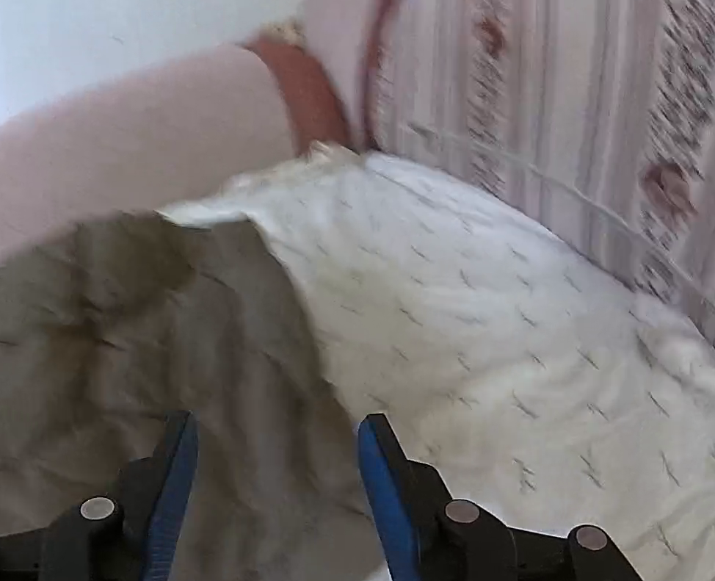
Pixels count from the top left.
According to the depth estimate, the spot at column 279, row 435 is 19.6cm from the camera.
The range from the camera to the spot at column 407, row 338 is 36.9cm.
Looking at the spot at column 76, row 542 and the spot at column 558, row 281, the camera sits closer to the spot at column 76, row 542.
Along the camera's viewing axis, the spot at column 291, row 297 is 27.7cm out.
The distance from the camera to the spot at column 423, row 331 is 37.6cm.
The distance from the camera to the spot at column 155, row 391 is 21.7cm.
